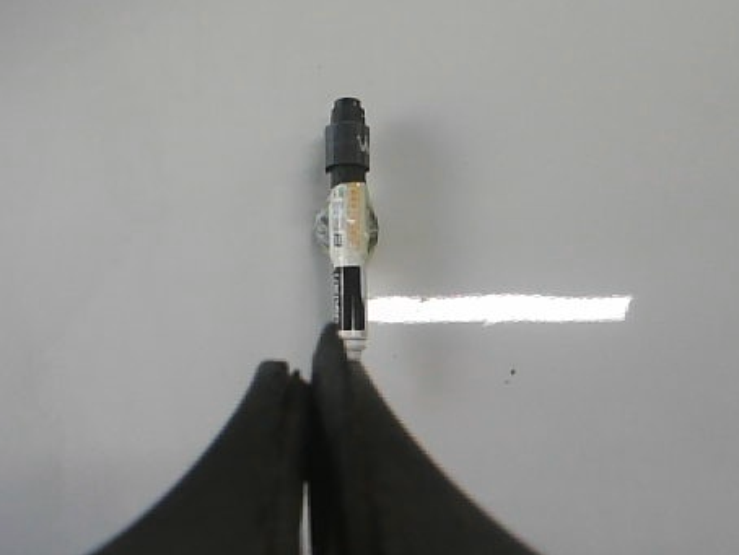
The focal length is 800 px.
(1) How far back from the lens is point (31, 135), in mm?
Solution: Estimated at 373mm.
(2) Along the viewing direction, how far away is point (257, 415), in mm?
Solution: Maybe 106mm.
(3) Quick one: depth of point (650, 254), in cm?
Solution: Somewhere near 39.1cm.
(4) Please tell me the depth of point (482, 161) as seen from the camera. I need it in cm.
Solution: It's about 39.0cm away.
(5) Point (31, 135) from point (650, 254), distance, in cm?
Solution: Close to 30.1cm.
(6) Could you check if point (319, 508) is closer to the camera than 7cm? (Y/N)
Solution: N
